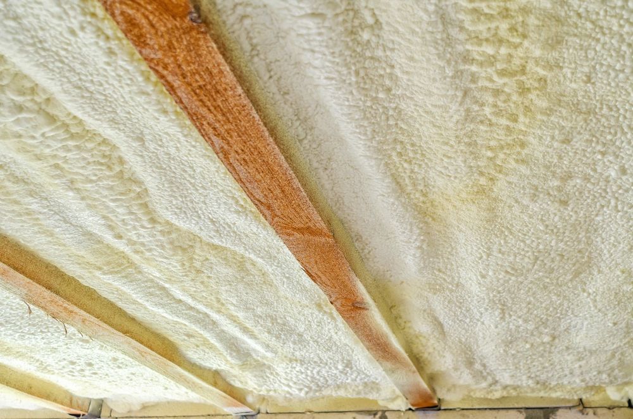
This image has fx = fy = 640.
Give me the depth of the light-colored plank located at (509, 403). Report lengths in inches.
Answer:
76.5 in.
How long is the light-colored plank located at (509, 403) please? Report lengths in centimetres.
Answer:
42.0 cm.
